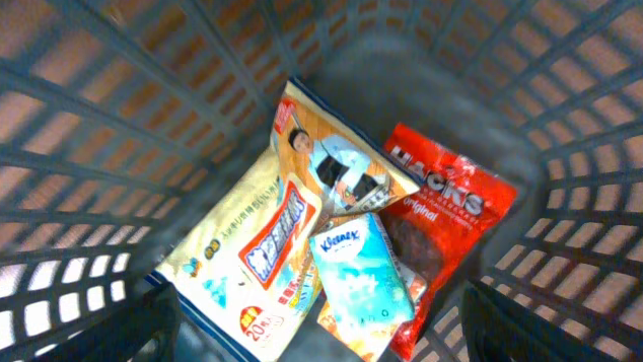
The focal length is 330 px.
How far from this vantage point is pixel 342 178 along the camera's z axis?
0.244m

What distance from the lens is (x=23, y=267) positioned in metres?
0.204

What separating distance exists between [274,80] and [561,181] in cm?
24.5

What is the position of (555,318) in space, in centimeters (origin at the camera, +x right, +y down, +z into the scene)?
(13.5, 8.0, 18.7)

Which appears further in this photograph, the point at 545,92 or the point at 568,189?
the point at 568,189

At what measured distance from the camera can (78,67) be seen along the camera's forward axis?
5.55 inches

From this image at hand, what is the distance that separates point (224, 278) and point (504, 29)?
0.921 feet

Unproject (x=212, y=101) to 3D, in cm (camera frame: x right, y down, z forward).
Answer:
(-7.6, -5.5, 22.8)

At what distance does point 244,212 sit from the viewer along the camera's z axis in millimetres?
285

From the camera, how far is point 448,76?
0.298m

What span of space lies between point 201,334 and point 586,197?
33.4cm

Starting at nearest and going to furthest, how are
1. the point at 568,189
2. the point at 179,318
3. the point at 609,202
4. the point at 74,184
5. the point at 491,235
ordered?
the point at 179,318 → the point at 74,184 → the point at 609,202 → the point at 568,189 → the point at 491,235

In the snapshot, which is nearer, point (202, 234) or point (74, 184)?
point (74, 184)

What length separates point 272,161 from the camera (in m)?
0.291

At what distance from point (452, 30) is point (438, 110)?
7.0 cm

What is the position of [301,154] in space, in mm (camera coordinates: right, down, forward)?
(-15, -20, 250)

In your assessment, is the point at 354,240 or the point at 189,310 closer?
the point at 354,240

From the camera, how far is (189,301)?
0.943 ft

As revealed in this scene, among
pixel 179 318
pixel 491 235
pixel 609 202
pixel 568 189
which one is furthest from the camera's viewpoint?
pixel 491 235

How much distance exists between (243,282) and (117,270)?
0.375 feet

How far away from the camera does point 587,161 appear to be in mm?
237

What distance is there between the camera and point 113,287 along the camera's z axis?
0.279 meters

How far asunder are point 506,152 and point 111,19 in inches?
11.90
